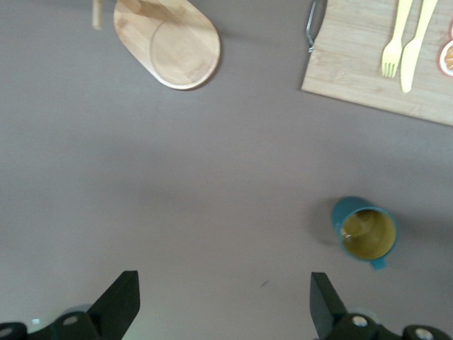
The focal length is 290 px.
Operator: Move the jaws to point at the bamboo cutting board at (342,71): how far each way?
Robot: 17.3 centimeters to the right, then 20.8 centimeters up
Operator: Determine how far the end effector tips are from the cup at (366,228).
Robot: about 39.2 centimeters
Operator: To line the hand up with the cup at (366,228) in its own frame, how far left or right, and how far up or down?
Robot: 21.8 centimeters to the right, then 5.0 centimeters down
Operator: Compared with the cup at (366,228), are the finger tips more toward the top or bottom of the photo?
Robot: bottom
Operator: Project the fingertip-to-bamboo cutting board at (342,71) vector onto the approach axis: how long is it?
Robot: about 32.8 centimeters
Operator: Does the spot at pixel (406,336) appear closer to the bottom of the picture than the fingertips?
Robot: yes
